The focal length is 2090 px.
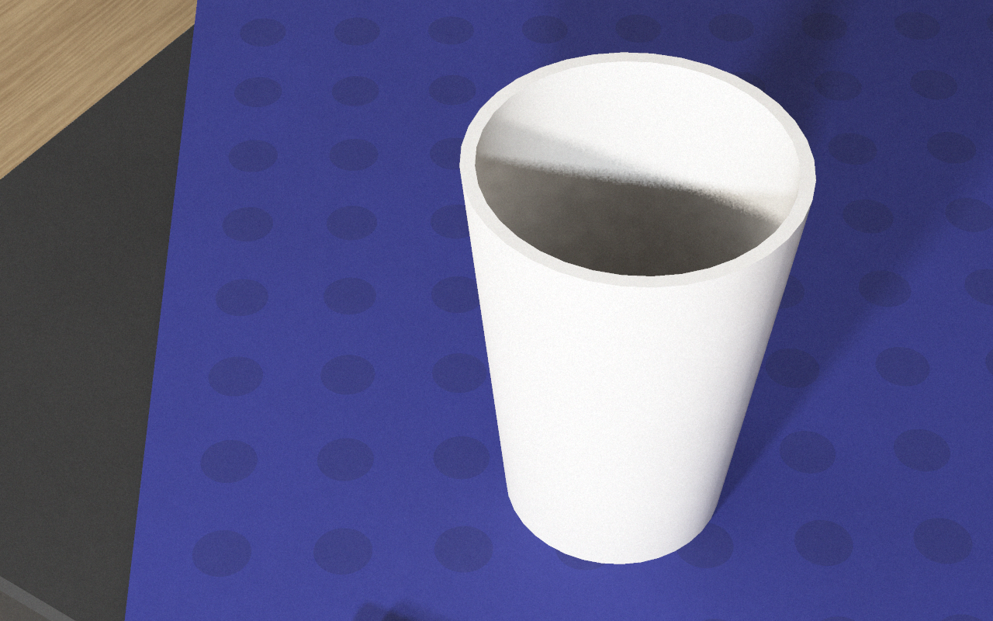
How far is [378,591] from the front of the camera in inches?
17.89

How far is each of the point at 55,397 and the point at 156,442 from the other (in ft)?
0.10

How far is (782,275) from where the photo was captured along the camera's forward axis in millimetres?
406

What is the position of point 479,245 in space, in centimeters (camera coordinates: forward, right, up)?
(40.7, -0.3, 1.3)

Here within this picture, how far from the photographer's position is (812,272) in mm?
526

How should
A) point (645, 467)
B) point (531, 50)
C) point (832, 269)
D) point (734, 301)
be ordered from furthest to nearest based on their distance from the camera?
point (531, 50) > point (832, 269) > point (645, 467) > point (734, 301)

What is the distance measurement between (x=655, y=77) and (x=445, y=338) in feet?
0.34

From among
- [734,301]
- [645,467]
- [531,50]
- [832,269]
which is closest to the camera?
[734,301]

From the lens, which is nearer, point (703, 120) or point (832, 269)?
point (703, 120)

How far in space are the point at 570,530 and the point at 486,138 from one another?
0.09 metres

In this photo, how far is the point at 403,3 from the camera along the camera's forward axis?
604 mm

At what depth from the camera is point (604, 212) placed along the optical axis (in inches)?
17.95

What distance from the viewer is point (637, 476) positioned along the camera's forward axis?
434mm

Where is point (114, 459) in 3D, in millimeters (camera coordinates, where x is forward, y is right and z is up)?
(482, -88, -34)

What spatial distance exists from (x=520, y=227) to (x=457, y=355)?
6.7cm

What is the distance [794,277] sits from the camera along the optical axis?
1.723 feet

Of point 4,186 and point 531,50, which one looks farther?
point 531,50

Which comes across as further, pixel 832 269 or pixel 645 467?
pixel 832 269

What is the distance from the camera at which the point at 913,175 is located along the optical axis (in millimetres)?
553

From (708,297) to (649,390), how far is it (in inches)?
1.11

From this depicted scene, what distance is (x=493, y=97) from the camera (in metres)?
0.42

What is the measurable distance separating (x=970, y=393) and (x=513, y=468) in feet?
0.39

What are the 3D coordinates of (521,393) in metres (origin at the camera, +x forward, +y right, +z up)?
(0.427, 0.005, -0.017)
